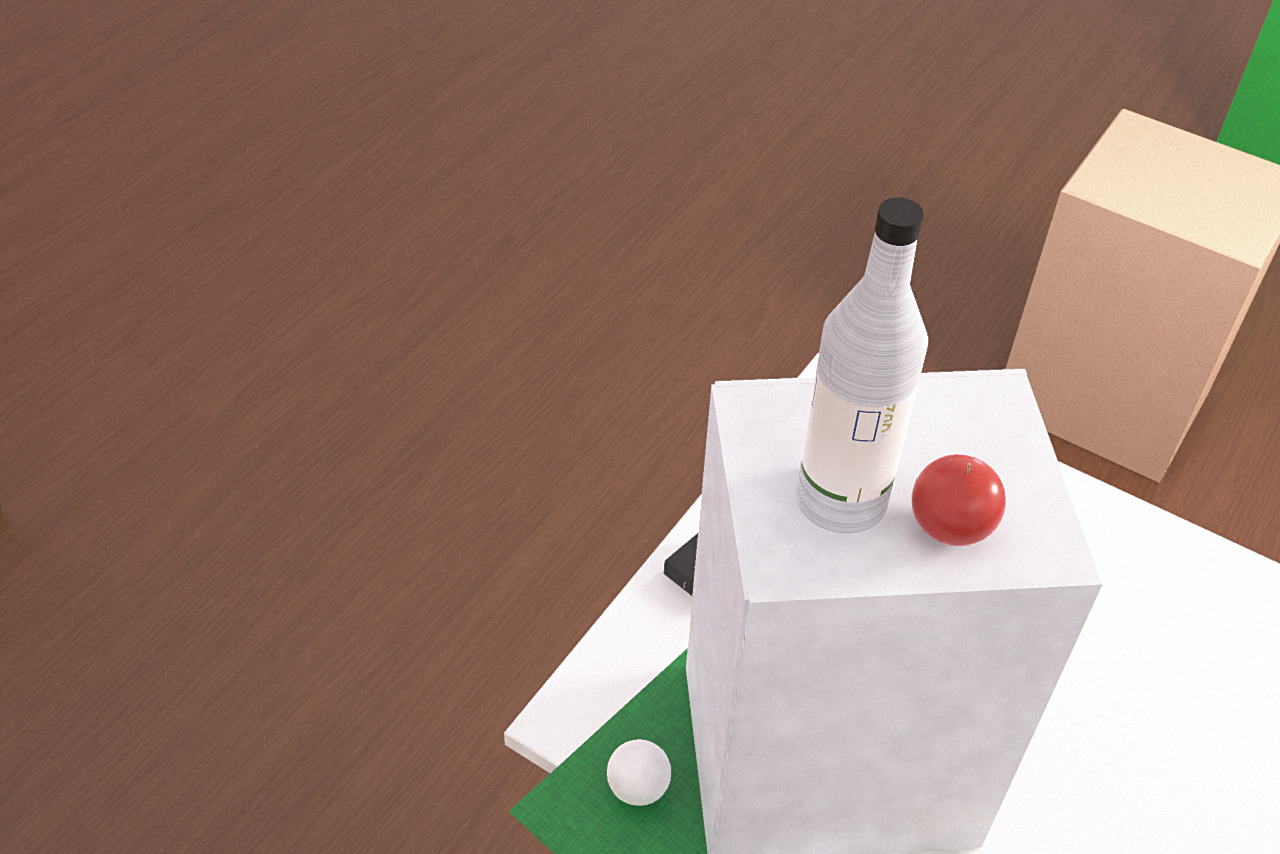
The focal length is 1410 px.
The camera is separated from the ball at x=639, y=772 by 1.4 m.
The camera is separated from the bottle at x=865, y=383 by 1.0 m.
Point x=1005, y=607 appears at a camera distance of 1.1 m.
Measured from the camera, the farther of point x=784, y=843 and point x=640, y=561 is point x=640, y=561.
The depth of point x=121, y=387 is 3.0 m.
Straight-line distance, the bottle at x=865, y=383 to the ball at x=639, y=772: 0.6 m.
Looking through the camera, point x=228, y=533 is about 2.8 m away.
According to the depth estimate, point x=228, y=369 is 3.1 m from the camera.
